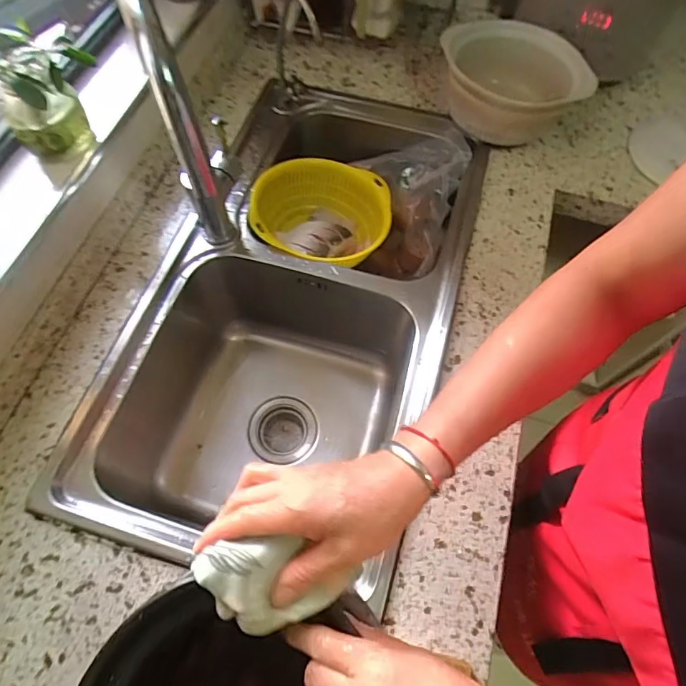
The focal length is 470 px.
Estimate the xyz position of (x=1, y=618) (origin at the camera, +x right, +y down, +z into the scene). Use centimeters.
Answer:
(-33.7, 27.2, 46.7)

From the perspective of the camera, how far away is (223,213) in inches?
25.49

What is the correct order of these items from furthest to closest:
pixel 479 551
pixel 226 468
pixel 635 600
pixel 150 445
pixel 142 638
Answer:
1. pixel 226 468
2. pixel 150 445
3. pixel 479 551
4. pixel 142 638
5. pixel 635 600

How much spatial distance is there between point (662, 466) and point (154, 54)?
41.5 cm

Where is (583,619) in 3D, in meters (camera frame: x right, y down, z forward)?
(0.235, 0.270, 0.460)

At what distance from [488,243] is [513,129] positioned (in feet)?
0.634

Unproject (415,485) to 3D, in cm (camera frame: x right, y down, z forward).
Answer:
(4.8, 9.3, 30.9)

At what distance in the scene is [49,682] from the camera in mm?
446

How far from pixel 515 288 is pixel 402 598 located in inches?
16.28

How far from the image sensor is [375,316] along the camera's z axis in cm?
70.5

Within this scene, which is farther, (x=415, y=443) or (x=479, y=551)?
(x=479, y=551)

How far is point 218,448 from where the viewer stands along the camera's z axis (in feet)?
2.466

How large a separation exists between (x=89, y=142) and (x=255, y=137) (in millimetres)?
260

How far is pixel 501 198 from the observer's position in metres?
0.715

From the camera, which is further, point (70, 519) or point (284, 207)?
point (284, 207)

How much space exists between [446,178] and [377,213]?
0.390 feet

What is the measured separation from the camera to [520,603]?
60.7 centimetres

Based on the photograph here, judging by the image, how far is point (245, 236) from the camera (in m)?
0.682

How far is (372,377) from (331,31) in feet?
1.978

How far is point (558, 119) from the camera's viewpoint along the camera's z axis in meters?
0.784

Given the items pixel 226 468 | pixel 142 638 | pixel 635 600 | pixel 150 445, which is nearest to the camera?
pixel 635 600

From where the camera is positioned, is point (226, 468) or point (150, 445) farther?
point (226, 468)

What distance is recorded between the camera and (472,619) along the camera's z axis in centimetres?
47.5
